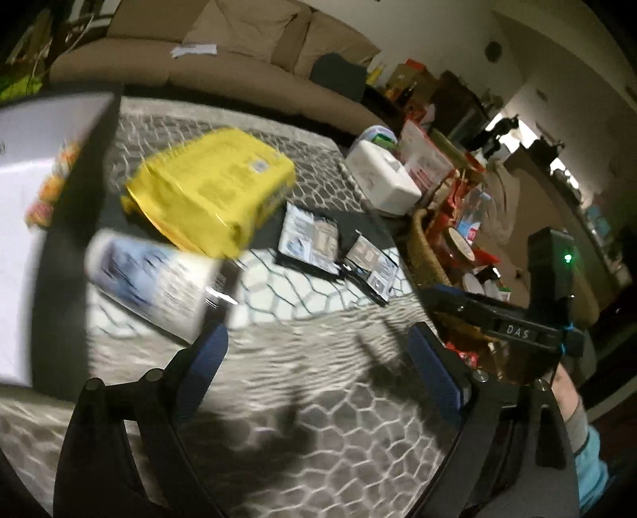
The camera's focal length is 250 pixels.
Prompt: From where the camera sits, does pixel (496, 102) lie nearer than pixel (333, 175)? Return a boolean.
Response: False

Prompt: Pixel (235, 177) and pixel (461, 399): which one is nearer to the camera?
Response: Pixel (461, 399).

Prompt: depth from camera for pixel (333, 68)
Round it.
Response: Approx. 1.21 m.

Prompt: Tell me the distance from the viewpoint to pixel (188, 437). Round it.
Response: Approx. 0.14 m.

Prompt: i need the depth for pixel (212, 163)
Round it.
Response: Approx. 0.25 m.

